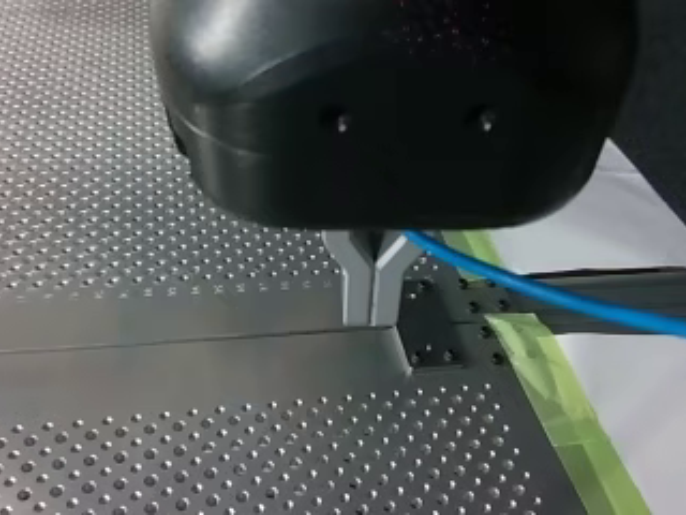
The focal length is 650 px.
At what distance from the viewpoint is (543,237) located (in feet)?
2.30

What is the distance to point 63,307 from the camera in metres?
0.53

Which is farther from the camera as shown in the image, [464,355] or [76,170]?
[76,170]

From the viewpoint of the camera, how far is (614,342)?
1.956 ft

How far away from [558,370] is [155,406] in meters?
0.34

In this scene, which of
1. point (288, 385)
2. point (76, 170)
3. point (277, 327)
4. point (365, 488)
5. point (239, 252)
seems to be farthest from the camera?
point (76, 170)

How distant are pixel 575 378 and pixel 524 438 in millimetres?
84

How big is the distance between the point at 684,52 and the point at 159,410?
72.9cm

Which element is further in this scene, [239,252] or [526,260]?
[526,260]

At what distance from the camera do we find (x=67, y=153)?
0.67 m

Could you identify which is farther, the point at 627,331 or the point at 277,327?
the point at 627,331

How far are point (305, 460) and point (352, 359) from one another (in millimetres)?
103

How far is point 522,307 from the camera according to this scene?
62.2 cm

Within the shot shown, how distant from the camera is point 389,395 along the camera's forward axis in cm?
51.9

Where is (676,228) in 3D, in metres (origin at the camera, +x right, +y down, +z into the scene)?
(0.381, -0.033, 0.762)

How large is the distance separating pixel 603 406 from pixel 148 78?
62.6 cm

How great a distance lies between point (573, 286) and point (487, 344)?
0.14 m

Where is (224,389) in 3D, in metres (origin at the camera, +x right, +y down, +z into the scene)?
(-0.092, 0.102, 0.499)

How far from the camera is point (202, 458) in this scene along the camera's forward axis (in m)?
0.45

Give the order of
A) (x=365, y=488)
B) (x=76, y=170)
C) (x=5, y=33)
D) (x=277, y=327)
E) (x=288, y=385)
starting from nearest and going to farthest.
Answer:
(x=365, y=488) < (x=288, y=385) < (x=277, y=327) < (x=76, y=170) < (x=5, y=33)

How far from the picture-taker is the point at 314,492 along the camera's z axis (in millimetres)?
449

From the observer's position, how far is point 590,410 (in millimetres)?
540

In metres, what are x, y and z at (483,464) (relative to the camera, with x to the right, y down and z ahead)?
(0.105, 0.156, 0.489)
